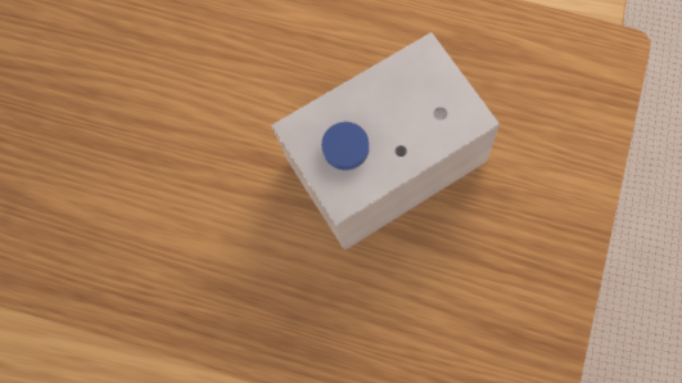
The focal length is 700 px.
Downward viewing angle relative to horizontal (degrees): 72°
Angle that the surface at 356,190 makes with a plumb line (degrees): 90°
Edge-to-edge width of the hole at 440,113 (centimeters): 1 cm
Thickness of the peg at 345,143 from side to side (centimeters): 3 cm
